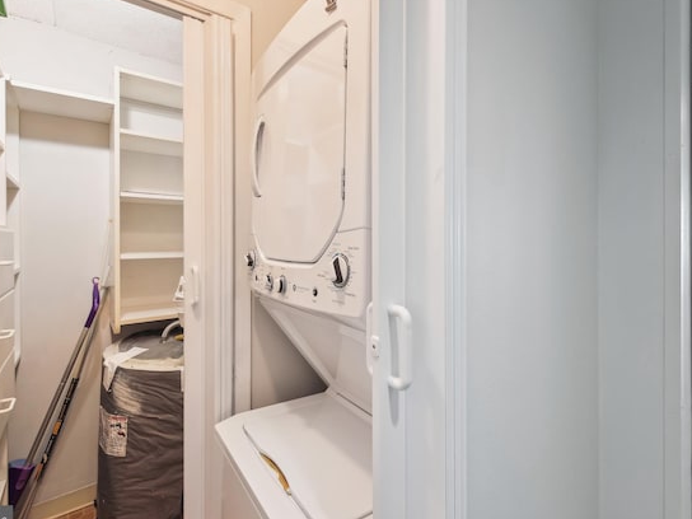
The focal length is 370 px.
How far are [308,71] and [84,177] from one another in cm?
204

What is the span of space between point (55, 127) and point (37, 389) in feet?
5.16

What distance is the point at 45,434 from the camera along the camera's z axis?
2066 millimetres

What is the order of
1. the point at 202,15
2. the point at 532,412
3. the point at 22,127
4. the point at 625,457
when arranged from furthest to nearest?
the point at 22,127
the point at 202,15
the point at 625,457
the point at 532,412

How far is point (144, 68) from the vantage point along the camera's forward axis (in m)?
2.41

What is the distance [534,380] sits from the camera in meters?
0.74

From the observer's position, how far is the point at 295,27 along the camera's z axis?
99 centimetres

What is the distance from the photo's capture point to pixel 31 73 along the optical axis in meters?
2.03

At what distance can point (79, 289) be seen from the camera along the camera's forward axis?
224cm

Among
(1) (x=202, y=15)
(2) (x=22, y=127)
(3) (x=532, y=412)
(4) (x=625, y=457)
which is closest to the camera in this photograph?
(3) (x=532, y=412)

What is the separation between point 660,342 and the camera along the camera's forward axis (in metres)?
0.86

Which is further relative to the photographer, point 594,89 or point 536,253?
point 594,89

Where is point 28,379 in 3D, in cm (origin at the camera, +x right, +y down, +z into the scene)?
(-187, 71, 207)

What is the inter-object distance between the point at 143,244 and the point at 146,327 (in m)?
0.55

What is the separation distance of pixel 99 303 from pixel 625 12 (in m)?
2.69

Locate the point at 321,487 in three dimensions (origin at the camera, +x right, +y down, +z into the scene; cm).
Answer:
(-6, 57, 91)

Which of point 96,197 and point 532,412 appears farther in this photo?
point 96,197

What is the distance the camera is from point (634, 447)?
0.90 meters

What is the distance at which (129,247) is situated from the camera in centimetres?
231

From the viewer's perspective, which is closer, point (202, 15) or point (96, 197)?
point (202, 15)

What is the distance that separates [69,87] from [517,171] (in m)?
2.58

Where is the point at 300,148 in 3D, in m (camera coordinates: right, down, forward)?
(-0.12, -0.29, 0.97)

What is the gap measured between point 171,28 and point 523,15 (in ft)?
7.07
